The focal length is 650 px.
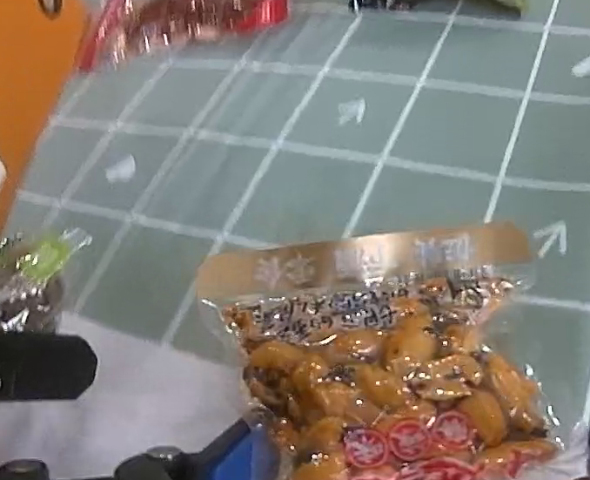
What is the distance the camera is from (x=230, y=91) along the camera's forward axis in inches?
12.33

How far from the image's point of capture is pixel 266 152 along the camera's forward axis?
27.9 cm

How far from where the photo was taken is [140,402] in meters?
0.221

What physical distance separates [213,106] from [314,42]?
0.201ft

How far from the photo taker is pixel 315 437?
12.8cm

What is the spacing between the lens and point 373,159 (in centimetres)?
26.0

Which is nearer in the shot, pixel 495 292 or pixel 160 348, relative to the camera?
pixel 495 292

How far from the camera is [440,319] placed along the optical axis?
0.471 feet

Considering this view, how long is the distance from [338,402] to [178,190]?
17.0 centimetres

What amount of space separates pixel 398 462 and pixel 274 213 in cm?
14.7

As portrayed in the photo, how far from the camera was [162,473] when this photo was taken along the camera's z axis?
3.61 inches

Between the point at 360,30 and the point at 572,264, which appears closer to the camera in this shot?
the point at 572,264

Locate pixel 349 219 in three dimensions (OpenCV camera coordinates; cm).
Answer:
(2.0, -0.8, 24.5)

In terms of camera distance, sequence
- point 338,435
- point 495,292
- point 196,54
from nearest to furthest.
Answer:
point 338,435
point 495,292
point 196,54

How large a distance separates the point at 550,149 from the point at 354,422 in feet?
0.522

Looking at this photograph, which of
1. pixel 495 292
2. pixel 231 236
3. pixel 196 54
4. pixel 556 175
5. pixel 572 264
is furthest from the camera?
pixel 196 54

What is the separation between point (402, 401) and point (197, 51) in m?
0.266

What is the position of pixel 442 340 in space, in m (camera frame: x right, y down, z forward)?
(0.032, 0.022, 0.140)

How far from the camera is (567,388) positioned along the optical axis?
0.593 feet

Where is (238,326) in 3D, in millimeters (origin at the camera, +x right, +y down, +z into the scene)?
(-13, 20, 150)

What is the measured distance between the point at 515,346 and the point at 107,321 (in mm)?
152

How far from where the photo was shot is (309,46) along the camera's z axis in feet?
1.051

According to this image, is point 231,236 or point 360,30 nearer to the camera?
point 231,236
